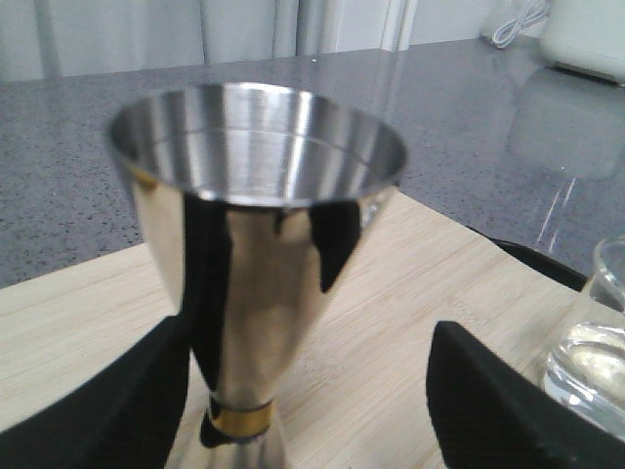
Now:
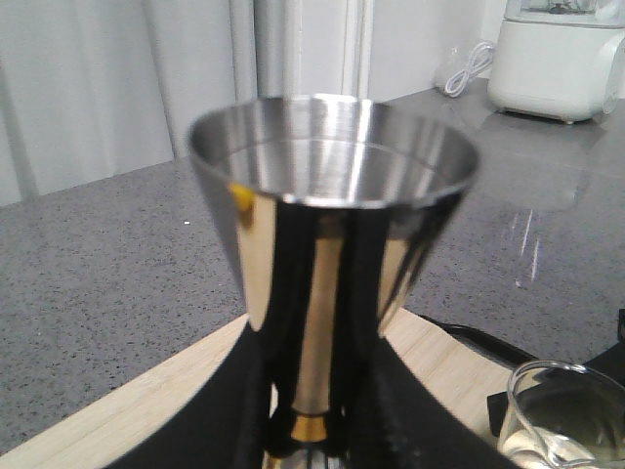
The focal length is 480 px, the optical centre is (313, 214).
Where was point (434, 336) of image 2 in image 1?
[481, 245]
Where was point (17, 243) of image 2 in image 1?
[36, 114]
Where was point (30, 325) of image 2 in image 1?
[45, 185]
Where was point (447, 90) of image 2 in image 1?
[495, 40]
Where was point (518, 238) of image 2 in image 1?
[568, 178]
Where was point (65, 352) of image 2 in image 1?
[81, 213]
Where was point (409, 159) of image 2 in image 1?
moved
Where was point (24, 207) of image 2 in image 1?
[46, 84]
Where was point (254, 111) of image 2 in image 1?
moved
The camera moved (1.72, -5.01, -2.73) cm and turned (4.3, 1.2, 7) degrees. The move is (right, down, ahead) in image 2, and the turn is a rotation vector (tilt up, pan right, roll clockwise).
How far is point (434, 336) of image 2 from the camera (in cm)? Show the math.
In image 1: (481, 245)
Lens distortion: small
Without the rotation = (481, 245) rotated by (-4.3, -1.2, -7) degrees = (476, 261)
Disparity in y = 261 - 336 = -75 px
Pixels from centre = 261 - 214 = 47 px
Depth = (focal length * move down - pixels from centre * move ahead) / disparity = (480 * (-5.01) - 47 * (-2.73)) / (-75) = (-2404.8 - (-128.31)) / (-75) = -2276.49 / (-75) = 30.4 cm
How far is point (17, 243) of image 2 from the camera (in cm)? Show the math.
In image 1: (36, 114)
Lens distortion: small
Without the rotation = (36, 114) rotated by (-4.3, -1.2, -7) degrees = (17, 185)
Disparity in y = 185 - 243 = -58 px
Pixels from centre = 185 - 214 = -29 px
Depth = (focal length * move down - pixels from centre * move ahead) / disparity = (480 * (-5.01) - (-29) * (-2.73)) / (-58) = (-2404.8 - 79.17) / (-58) = -2483.97 / (-58) = 42.8 cm
